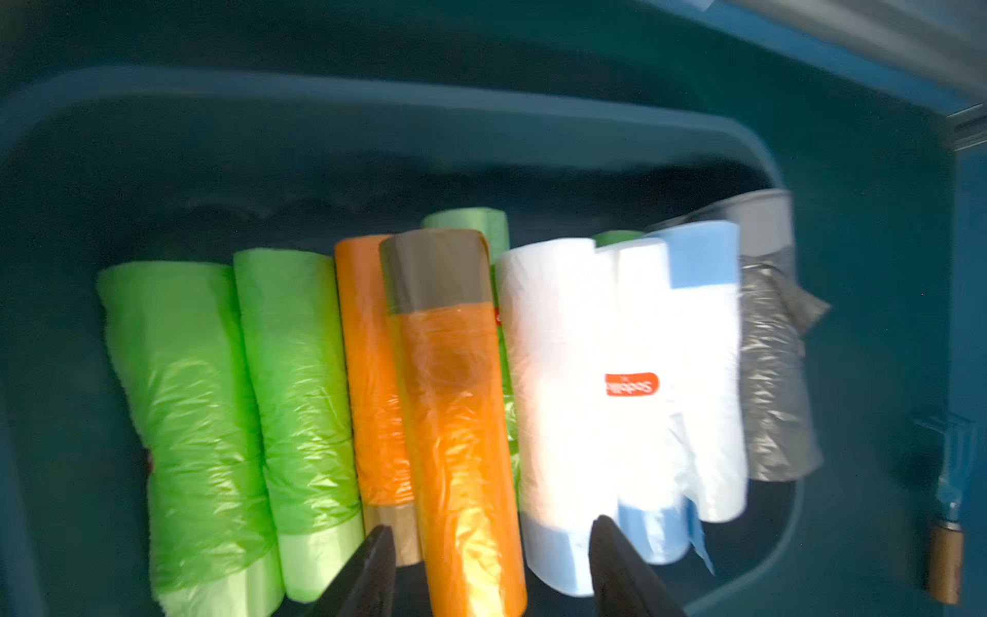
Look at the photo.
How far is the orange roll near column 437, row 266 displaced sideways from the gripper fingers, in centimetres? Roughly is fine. 2 to the left
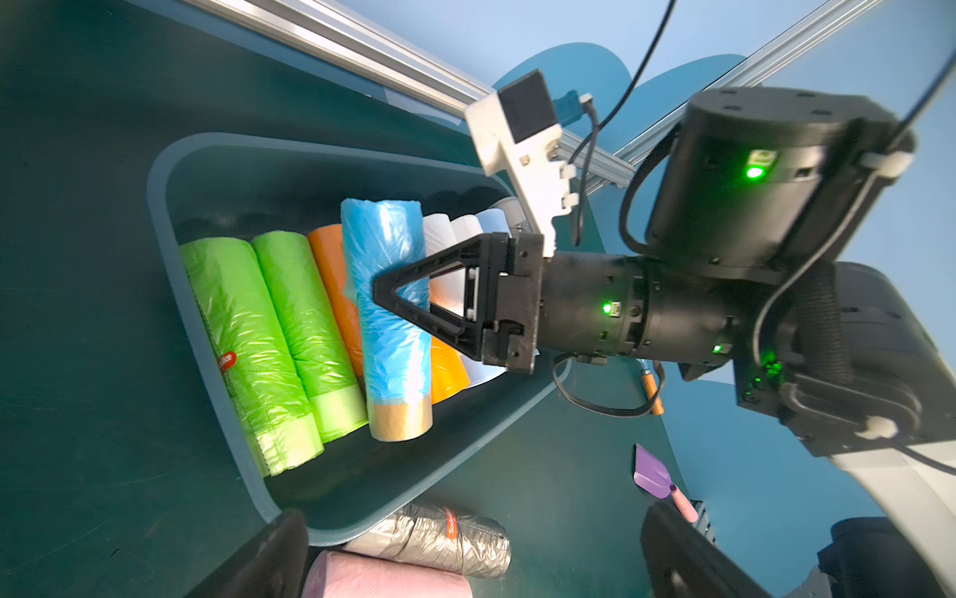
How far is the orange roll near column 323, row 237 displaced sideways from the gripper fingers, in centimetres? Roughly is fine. 12 to the left
